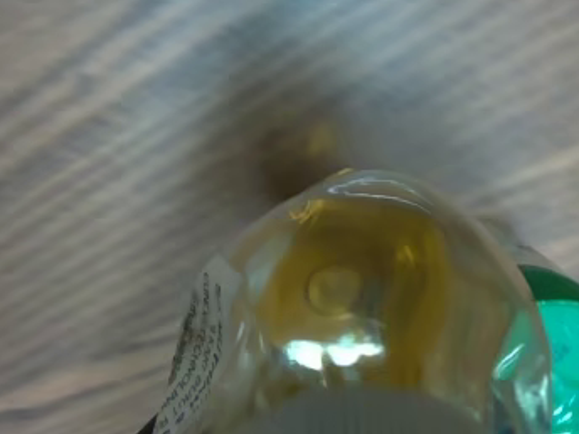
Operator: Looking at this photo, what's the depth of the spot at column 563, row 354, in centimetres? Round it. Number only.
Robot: 14
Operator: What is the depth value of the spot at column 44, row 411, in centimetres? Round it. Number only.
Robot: 24
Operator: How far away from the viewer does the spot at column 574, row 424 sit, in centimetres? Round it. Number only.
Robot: 15
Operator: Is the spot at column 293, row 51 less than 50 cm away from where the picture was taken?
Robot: Yes.
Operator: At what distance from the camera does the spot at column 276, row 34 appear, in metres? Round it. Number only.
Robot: 0.20
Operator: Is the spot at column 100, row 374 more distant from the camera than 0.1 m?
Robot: Yes.
